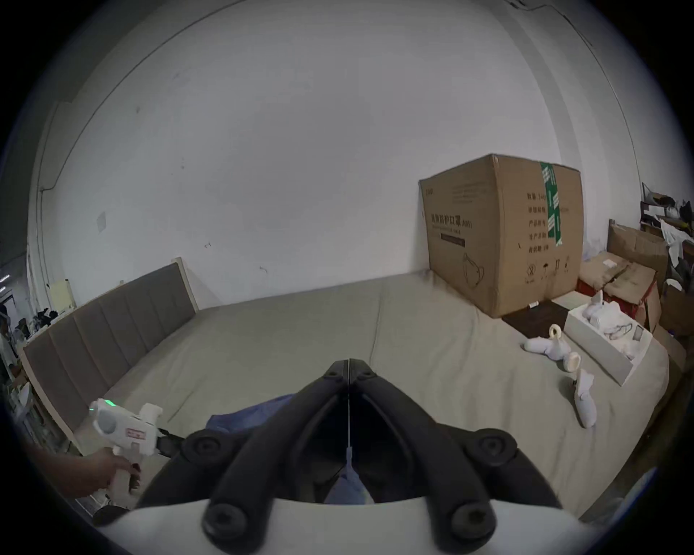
**Can you tell how far pixel (321, 125) is from the camera?**
87.2 centimetres

**Can you tell how far pixel (192, 336) is from the camera?**
77.0 centimetres

**Can you tell how far pixel (189, 142) is from the camera?**
84.5 centimetres

**Can you tell how far pixel (185, 226) is from the camera?**
100.5 centimetres

